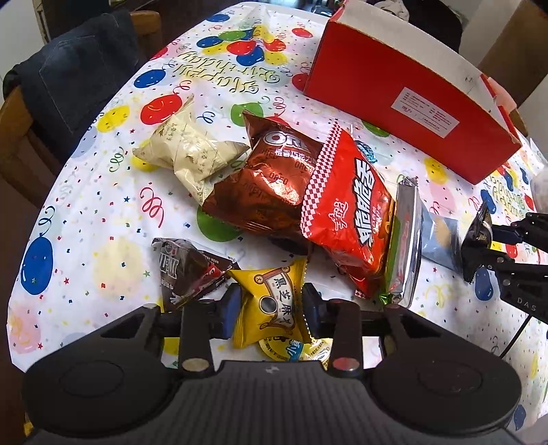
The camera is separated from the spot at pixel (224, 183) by 15.9 centimeters.
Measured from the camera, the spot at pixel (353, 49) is 20.5 centimeters away.
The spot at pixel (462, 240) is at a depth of 23.9 centimeters.
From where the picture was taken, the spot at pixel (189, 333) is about 7.5 centimeters away.
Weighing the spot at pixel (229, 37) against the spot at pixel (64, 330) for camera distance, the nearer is the spot at pixel (64, 330).
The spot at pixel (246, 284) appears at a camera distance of 14.8 centimeters.
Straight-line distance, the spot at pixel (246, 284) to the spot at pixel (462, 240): 25.5 centimeters.
